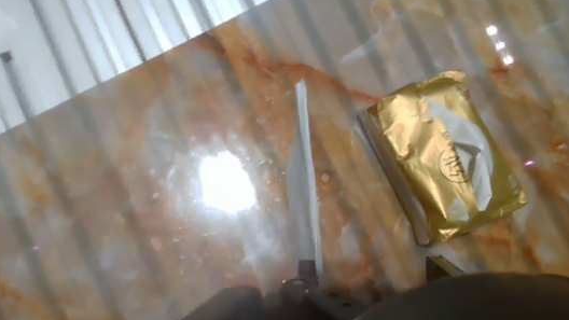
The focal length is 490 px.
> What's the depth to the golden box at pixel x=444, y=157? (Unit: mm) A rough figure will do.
Approximately 410 millimetres.
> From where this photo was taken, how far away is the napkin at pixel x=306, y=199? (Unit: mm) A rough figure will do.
Approximately 458 millimetres.
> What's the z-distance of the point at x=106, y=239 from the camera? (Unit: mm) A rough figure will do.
Approximately 442 millimetres.
